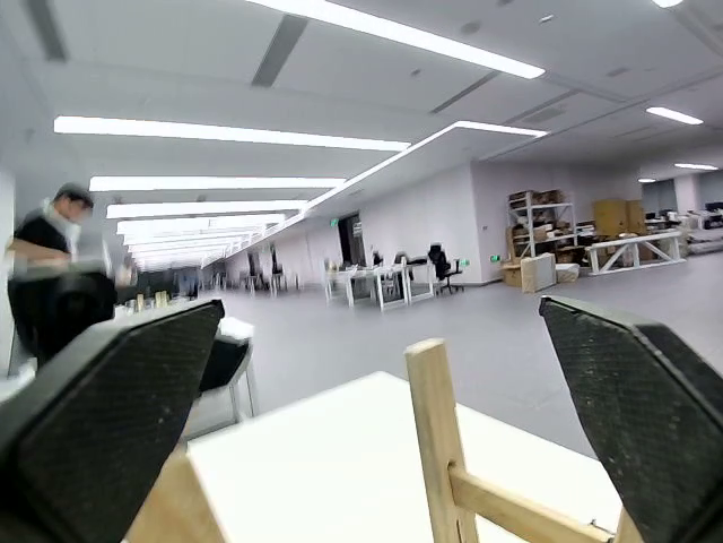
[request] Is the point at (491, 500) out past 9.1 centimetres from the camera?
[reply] Yep
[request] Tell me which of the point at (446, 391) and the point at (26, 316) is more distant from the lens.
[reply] The point at (446, 391)
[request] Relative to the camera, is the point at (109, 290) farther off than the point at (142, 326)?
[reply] Yep
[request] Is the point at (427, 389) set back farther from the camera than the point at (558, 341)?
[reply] Yep
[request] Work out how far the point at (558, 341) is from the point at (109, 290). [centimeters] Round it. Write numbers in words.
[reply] Twenty-one centimetres
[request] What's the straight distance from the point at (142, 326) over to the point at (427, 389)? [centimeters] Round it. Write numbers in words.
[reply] Eighteen centimetres
